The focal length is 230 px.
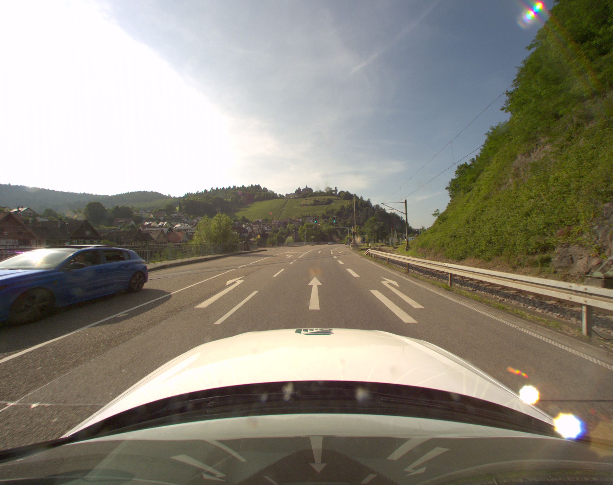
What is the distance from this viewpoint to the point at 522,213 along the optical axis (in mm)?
13501

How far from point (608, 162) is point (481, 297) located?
989 cm

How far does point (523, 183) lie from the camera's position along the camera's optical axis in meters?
16.7

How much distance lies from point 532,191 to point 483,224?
347cm

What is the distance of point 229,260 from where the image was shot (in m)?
20.4

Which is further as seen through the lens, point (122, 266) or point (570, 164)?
point (570, 164)

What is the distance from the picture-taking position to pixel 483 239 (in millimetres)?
15954

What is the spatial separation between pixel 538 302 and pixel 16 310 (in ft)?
37.9

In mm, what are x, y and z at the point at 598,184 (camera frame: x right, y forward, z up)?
(12264, 9761, 2379)

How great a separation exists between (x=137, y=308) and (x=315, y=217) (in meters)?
45.5

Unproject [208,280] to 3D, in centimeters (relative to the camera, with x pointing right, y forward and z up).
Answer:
(-413, 930, -159)

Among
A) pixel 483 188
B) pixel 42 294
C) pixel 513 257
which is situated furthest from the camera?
pixel 483 188

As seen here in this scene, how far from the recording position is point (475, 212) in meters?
19.9

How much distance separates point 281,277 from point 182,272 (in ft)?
20.0

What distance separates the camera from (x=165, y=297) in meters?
6.57

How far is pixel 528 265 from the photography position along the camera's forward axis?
11473 mm

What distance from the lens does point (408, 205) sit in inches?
1278

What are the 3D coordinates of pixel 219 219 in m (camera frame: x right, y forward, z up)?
(-11.56, 28.89, 2.67)

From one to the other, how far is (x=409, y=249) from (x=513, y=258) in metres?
20.9

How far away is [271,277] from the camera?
1004 cm

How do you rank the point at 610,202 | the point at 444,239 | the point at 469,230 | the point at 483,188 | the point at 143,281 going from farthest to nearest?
the point at 483,188, the point at 444,239, the point at 469,230, the point at 610,202, the point at 143,281

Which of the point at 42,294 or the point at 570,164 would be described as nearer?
the point at 42,294

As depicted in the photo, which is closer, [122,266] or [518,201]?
[122,266]
